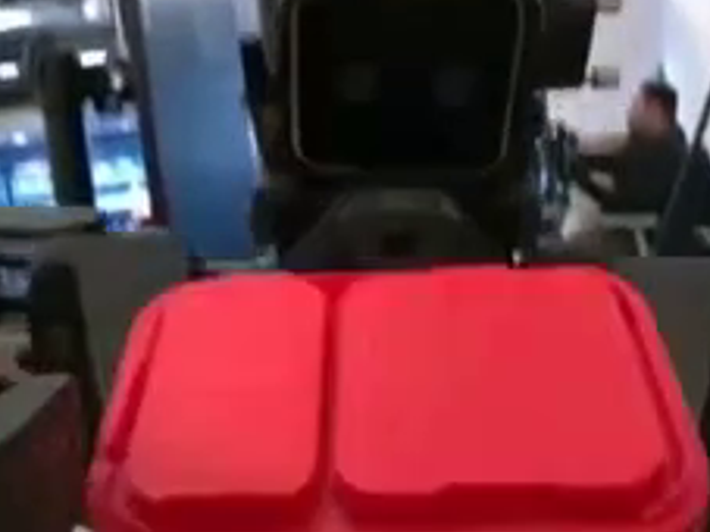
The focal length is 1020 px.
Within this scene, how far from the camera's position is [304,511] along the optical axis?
0.103m

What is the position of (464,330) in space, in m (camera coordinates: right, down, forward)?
(0.013, 0.007, 0.118)

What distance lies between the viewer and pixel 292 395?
0.368 feet

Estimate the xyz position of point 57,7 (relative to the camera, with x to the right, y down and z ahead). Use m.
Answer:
(-1.650, -1.431, 5.527)

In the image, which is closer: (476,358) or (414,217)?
(476,358)

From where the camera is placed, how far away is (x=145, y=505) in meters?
0.103

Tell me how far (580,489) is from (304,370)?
0.033 metres

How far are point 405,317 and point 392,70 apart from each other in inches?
3.54

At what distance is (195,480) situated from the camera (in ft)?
0.340

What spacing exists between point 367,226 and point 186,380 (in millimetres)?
96

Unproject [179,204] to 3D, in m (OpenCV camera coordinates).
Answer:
(-0.176, -0.062, 1.011)

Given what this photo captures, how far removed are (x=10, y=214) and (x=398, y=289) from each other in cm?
10.3

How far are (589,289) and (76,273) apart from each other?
0.097 m

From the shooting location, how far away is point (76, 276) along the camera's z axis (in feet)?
0.593

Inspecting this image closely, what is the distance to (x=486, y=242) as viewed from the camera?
213mm

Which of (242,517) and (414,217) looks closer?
(242,517)

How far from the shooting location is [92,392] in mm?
183

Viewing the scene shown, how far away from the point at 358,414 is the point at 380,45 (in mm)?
103

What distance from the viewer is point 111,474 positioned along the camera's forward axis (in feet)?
0.353

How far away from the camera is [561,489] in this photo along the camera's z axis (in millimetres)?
101
